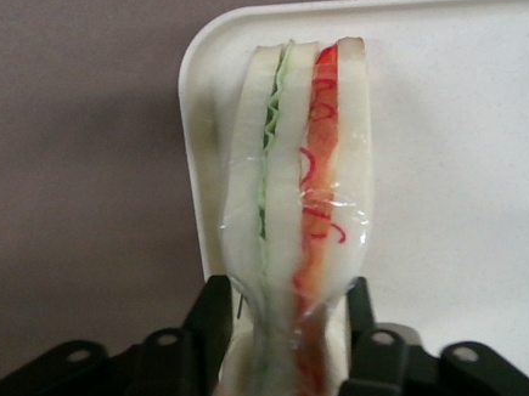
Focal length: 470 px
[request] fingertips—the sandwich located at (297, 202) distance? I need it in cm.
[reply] Approx. 4.2 cm.
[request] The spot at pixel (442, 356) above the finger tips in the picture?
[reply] No.
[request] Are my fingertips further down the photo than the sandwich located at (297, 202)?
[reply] Yes.
